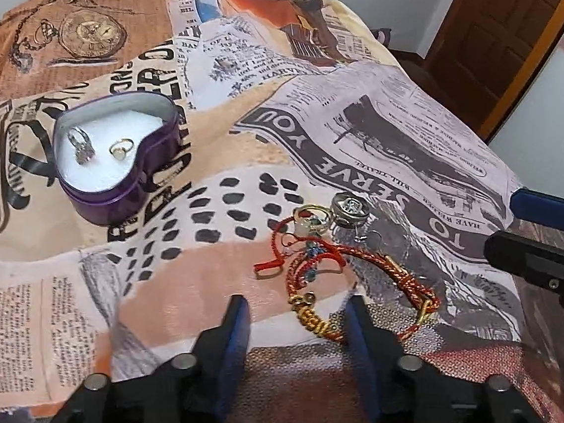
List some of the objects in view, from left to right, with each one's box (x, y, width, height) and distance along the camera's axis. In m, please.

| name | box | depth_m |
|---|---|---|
| purple heart-shaped box | [53, 92, 127, 133] | 0.165 |
| silver ring | [67, 127, 28, 38] | 0.169 |
| gold ring | [109, 138, 26, 23] | 0.176 |
| gold ring | [293, 204, 40, 30] | 0.161 |
| silver ring | [330, 192, 41, 49] | 0.169 |

